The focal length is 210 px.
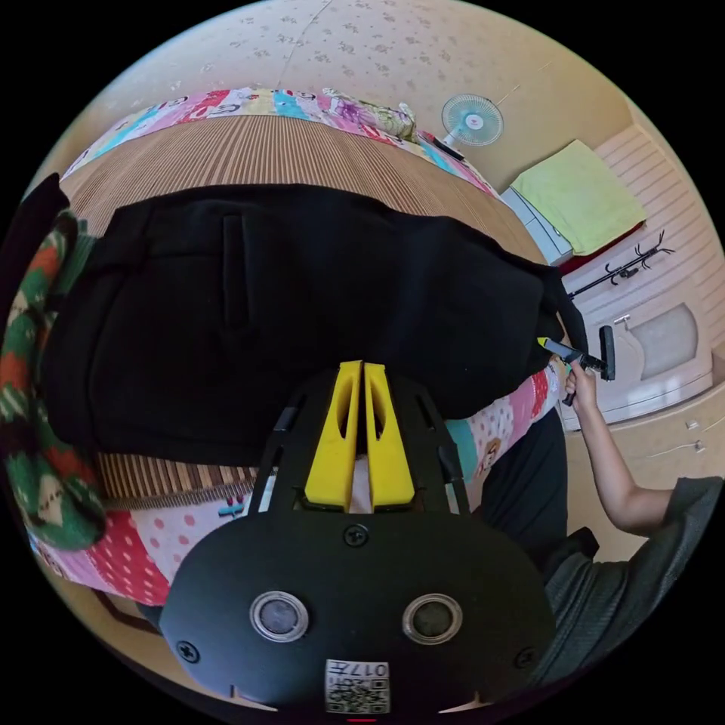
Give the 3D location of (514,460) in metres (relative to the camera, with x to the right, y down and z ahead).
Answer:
(0.347, 0.208, 0.399)

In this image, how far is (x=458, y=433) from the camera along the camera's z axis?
25.5 centimetres

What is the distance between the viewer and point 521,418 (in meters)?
0.335

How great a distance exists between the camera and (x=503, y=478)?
0.397 metres

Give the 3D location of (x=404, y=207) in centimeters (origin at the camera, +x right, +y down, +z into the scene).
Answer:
(8.6, -35.3, 38.1)

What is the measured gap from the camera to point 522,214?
1.340 meters

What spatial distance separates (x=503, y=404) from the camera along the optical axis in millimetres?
310

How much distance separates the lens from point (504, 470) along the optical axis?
40.6cm

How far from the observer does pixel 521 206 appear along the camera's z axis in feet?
4.280

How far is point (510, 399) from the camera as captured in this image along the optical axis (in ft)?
1.047

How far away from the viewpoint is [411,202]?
1.307 feet
